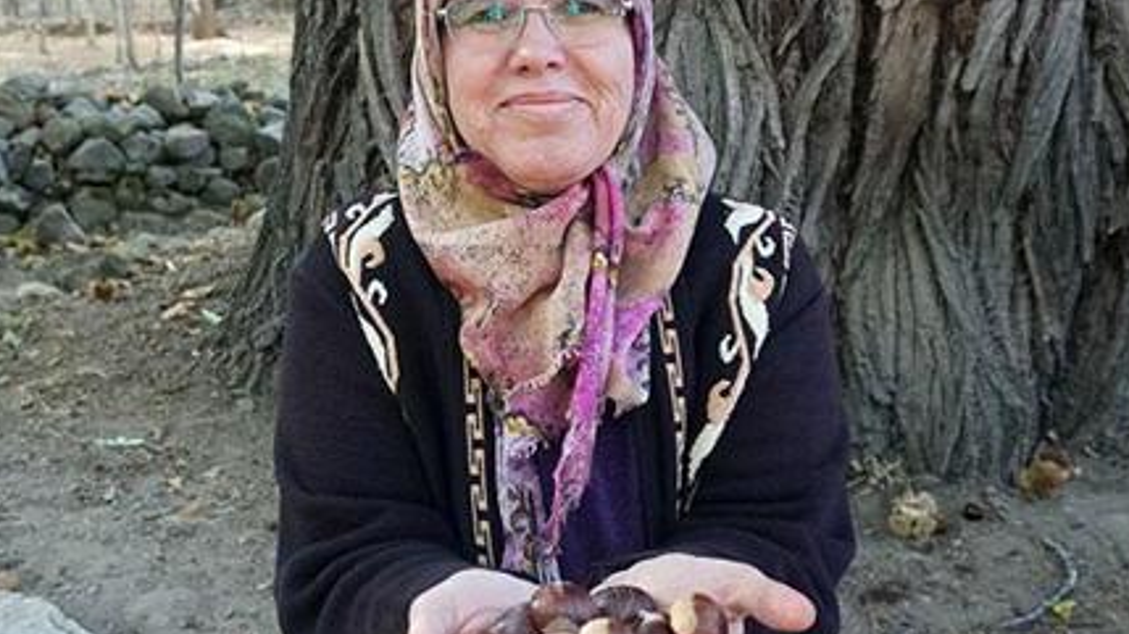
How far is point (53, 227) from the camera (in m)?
6.39
